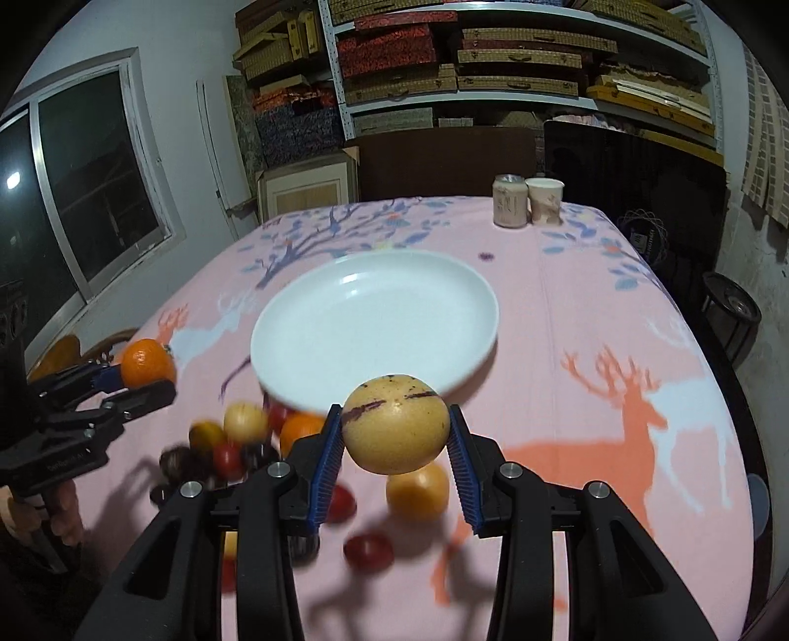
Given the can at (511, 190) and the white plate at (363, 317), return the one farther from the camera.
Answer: can
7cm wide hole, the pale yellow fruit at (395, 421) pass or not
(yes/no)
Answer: Yes.
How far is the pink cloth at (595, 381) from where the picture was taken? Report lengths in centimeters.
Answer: 23
